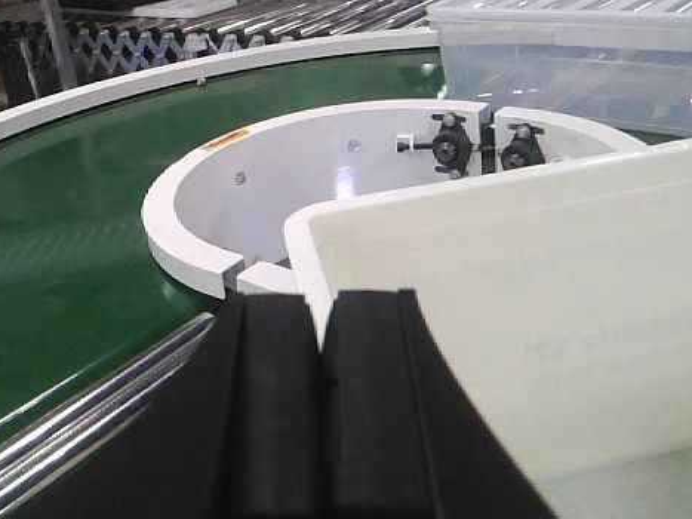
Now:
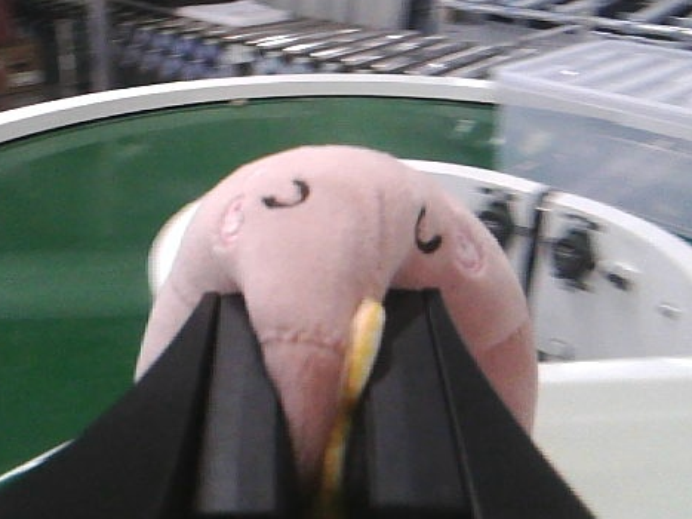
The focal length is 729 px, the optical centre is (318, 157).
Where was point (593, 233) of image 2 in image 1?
[536, 137]
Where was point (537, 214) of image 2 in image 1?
[490, 131]
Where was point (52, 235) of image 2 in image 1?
[43, 214]
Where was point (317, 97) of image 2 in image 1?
[275, 65]
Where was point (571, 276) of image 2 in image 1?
hidden
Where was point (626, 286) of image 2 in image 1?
hidden
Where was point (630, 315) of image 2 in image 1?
hidden
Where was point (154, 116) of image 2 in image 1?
[123, 105]
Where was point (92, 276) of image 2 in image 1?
[86, 240]
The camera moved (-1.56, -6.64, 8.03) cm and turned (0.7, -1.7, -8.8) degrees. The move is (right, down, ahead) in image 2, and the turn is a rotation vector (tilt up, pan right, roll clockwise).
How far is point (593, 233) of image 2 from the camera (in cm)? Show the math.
In image 1: (536, 137)
Lens distortion: small
Corrected for the turn = (536, 137) rotated by (-0.7, 1.7, 8.8) degrees = (560, 181)
Disparity in y = 181 - 233 = -52 px
Pixels from centre = 181 - 157 = 24 px
Depth = (focal length × move down - pixels from centre × move ahead) / disparity = (729 × (-6.64) - 24 × 8.03) / (-52) = (-4840.56 - 192.72) / (-52) = -5033.28 / (-52) = 96.8 cm
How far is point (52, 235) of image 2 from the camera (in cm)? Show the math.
In image 1: (43, 214)
Lens distortion: small
Corrected for the turn = (43, 214) rotated by (-0.7, 1.7, 8.8) degrees = (61, 182)
Disparity in y = 182 - 235 = -53 px
Pixels from centre = 182 - 157 = 25 px
Depth = (focal length × move down - pixels from centre × move ahead) / disparity = (729 × (-6.64) - 25 × 8.03) / (-53) = (-4840.56 - 200.75) / (-53) = -5041.31 / (-53) = 95.1 cm
